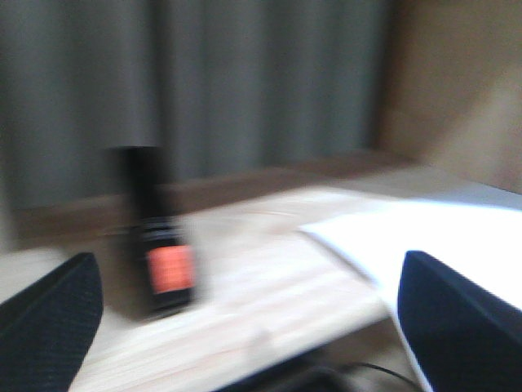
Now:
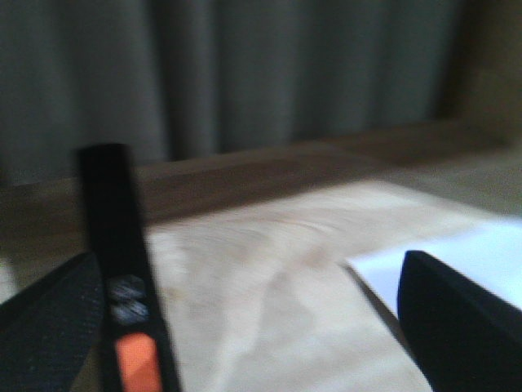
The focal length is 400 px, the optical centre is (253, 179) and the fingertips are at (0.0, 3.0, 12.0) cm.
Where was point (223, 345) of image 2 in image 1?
[222, 276]
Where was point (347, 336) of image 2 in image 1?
[303, 265]
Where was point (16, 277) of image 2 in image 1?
[65, 253]
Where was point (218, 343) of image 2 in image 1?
[219, 275]
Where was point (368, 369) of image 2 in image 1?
[319, 280]
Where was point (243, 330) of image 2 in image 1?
[233, 268]
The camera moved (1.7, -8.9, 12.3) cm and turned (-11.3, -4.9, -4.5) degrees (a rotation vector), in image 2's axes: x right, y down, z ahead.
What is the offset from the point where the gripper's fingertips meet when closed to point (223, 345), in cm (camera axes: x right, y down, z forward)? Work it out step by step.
Same point in image 1: (222, 276)
Lens distortion: small
Without the rotation = (222, 276) rotated by (11.3, 4.9, 4.5) degrees = (252, 194)
Disparity in y = 194 - 345 = -151 px
Pixels from centre = 194 - 179 = 15 px
Depth = (focal length · move down - pixels from centre · move ahead) / disparity = (400 · (-8.9) - 15 · 12.3) / (-151) = (-3560 - 184.5) / (-151) = -3744.5 / (-151) = 24.8 cm
Right of the camera = (x - centre x) · depth / focal length = (223 - 253) · 24.8 / 400 = -1.9 cm
Down from the camera = (y - centre y) · depth / focal length = (345 - 179) · 24.8 / 400 = 10.3 cm
From the fingertips = (right, down, depth) - fingertips = (-1.9, 10.3, 24.8) - (0.0, 3.0, 12.0) = (-1.9, 7.3, 12.8) cm
Would the fingertips close on that exact spot? no
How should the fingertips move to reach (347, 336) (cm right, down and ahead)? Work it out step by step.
Same point in image 1: (303, 265)
Lens distortion: small
Without the rotation = (303, 265) rotated by (11.3, 4.9, 4.5) degrees = (333, 190)
Disparity in y = 190 - 336 = -146 px
Pixels from centre = 190 - 179 = 11 px
Depth = (focal length · move down - pixels from centre · move ahead) / disparity = (400 · (-8.9) - 11 · 12.3) / (-146) = (-3560 - 135.3) / (-146) = -3695.3 / (-146) = 25.3 cm
Right of the camera = (x - centre x) · depth / focal length = (347 - 253) · 25.3 / 400 = 5.9 cm
Down from the camera = (y - centre y) · depth / focal length = (336 - 179) · 25.3 / 400 = 9.9 cm
From the fingertips = (right, down, depth) - fingertips = (5.9, 9.9, 25.3) - (0.0, 3.0, 12.0) = (5.9, 6.9, 13.3) cm
Would the fingertips close on that exact spot? no
